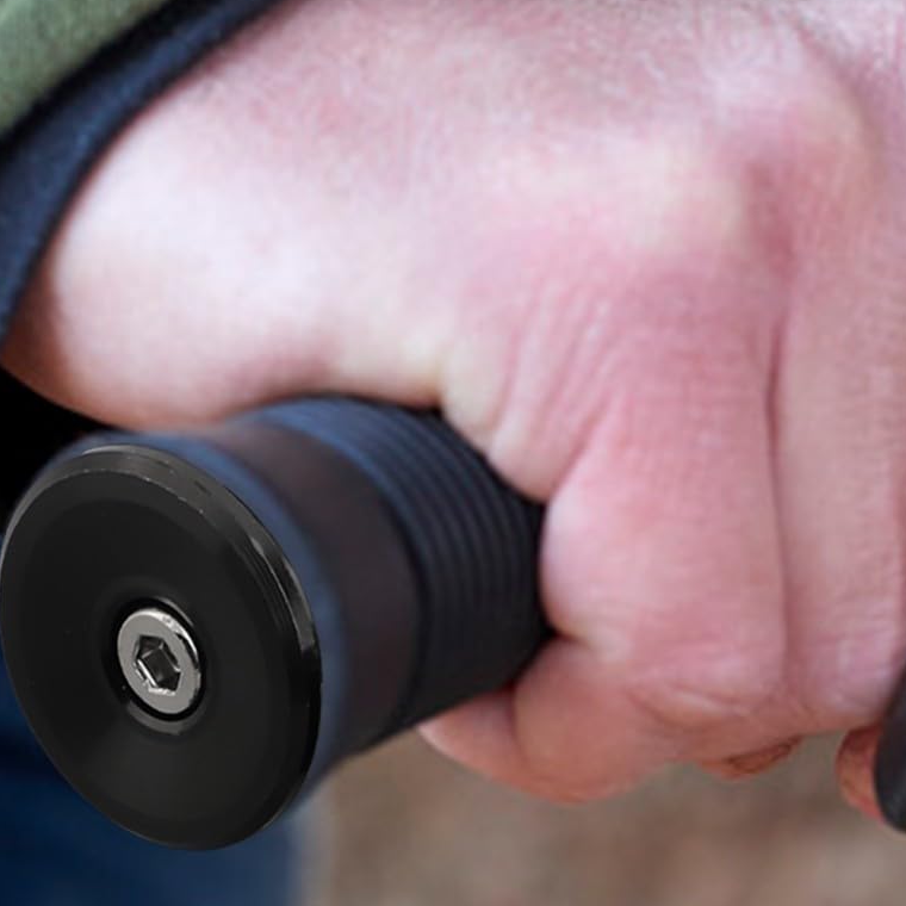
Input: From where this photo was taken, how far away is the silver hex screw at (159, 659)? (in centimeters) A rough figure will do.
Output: 42 cm
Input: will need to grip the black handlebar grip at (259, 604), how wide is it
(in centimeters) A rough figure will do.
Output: 4 cm
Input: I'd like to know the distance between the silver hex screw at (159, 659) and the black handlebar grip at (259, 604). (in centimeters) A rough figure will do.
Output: 2 cm
